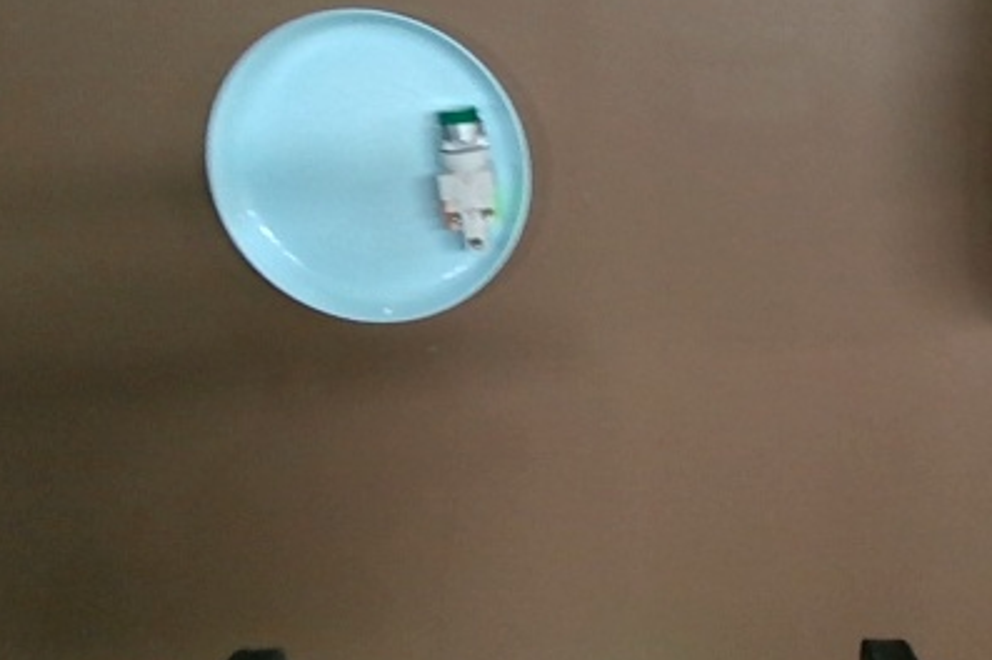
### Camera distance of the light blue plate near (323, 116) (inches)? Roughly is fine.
Estimated at 22 inches.

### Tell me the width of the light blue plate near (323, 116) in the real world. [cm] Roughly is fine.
Around 19 centimetres, I'd say.

